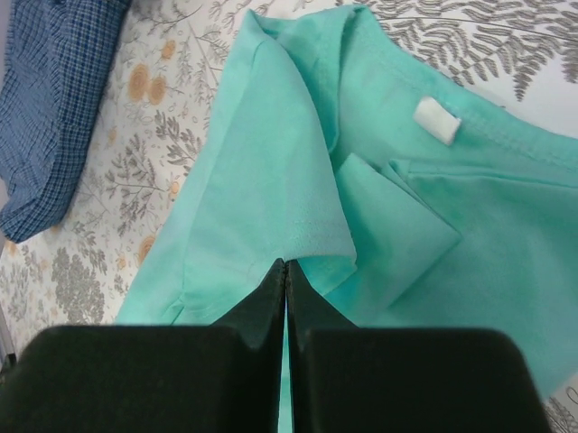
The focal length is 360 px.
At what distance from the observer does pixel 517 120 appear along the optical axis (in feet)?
0.510

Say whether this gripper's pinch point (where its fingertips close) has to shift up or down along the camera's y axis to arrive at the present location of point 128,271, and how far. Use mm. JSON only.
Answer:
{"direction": "down", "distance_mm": 31}

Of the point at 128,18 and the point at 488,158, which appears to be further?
the point at 128,18

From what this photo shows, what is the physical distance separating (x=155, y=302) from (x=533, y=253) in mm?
250

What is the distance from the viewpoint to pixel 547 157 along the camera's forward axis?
14.9cm

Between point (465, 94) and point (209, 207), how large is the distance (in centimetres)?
15.7

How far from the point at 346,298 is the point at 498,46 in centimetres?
14.4

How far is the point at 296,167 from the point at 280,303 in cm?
10.2

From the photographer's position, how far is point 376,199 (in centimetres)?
18.5

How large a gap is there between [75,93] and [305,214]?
0.347m

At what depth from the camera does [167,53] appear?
1.098ft

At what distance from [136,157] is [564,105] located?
34.0 cm

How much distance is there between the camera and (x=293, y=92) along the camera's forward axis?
191 mm

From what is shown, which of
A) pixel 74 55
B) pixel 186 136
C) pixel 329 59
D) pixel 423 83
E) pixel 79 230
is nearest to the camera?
pixel 423 83

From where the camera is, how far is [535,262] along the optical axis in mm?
146

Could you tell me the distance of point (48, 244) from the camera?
19.03 inches

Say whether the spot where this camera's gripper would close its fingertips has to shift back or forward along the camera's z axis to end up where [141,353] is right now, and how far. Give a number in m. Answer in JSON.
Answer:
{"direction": "back", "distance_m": 0.117}

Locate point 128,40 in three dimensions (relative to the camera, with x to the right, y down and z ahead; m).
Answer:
(-0.175, -0.197, 0.383)

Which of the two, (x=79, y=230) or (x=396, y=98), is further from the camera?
(x=79, y=230)

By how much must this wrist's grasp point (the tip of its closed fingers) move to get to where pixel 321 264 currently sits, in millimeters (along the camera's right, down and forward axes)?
(18, 4, 33)

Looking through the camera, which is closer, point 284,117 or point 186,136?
point 284,117

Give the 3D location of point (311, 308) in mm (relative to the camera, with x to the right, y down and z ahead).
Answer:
(6, 23, 91)

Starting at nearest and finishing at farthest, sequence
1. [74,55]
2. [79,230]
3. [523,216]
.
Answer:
1. [523,216]
2. [74,55]
3. [79,230]

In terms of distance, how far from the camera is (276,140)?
0.197 meters

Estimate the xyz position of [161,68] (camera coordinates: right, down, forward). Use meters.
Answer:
(-0.124, -0.147, 0.340)

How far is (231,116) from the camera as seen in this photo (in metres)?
0.239

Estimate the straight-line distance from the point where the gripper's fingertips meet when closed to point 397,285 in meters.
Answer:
0.064
